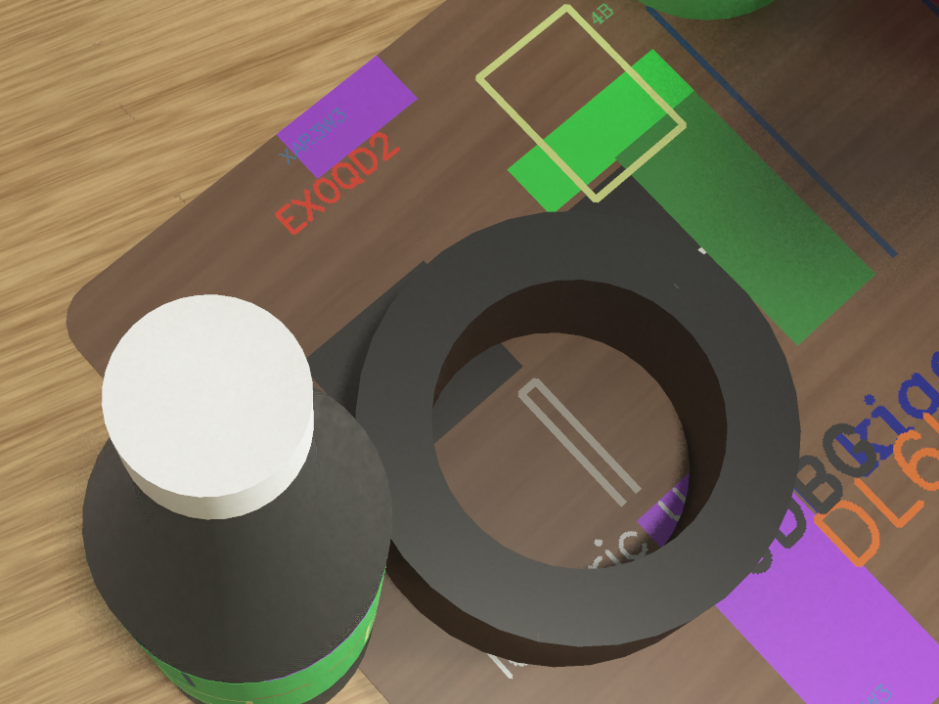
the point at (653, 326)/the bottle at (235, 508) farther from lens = point at (653, 326)
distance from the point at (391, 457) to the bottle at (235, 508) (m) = 0.18
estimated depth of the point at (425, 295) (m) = 0.45
